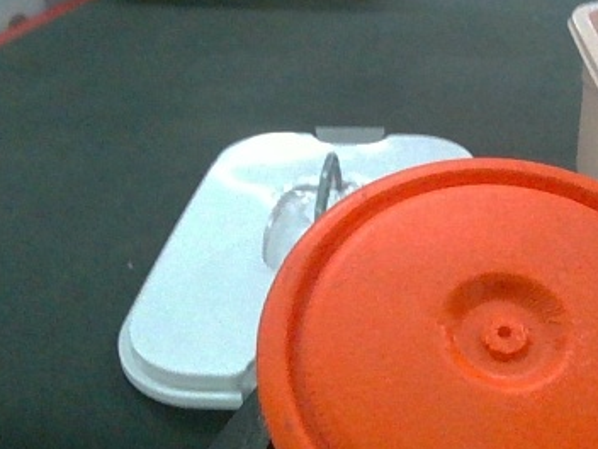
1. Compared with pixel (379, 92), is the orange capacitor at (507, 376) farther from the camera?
nope
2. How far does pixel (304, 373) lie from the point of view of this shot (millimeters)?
64 millimeters
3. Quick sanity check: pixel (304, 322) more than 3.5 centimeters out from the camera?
yep
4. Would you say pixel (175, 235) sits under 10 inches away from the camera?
nope
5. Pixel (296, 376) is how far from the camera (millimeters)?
64 millimeters
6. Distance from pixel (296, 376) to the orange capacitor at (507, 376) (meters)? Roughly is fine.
0.02 meters
